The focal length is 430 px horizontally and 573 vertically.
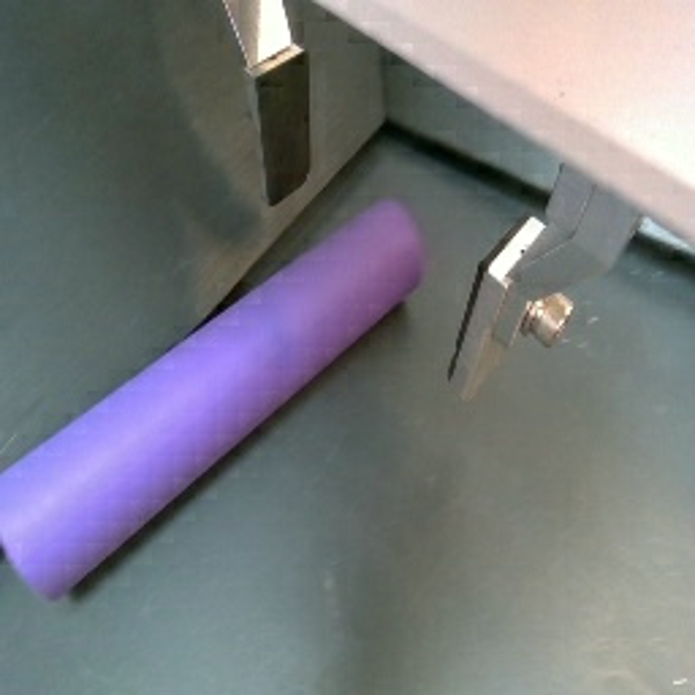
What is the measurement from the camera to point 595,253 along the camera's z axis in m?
0.091

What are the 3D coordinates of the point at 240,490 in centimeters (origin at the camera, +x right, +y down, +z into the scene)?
(-3.4, 3.6, 14.7)

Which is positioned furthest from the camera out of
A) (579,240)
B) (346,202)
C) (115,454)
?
(346,202)

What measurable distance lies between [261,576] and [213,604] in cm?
1.6

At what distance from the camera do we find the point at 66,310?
5.72 inches

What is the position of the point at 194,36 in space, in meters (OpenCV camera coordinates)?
(-0.061, -0.098, 0.176)

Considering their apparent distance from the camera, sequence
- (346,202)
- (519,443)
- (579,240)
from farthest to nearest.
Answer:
(346,202) > (519,443) > (579,240)

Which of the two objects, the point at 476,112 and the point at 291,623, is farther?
the point at 476,112

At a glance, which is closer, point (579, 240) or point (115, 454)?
point (579, 240)

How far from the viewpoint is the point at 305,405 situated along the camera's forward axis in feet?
0.536

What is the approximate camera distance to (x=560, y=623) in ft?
0.413

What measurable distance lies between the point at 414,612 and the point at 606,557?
0.064 m

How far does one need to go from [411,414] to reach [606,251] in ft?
0.277

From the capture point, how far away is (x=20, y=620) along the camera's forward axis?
0.128 meters

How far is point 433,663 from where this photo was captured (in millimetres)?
121

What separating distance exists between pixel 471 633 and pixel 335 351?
0.268ft

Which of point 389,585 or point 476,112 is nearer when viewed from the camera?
point 389,585

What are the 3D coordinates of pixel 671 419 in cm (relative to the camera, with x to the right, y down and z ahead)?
(12.6, 2.0, 15.9)

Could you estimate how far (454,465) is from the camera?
0.151 m

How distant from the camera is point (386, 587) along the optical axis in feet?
0.431

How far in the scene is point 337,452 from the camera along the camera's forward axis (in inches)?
6.06

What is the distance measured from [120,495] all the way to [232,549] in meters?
0.037

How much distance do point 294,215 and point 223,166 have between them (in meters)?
0.037
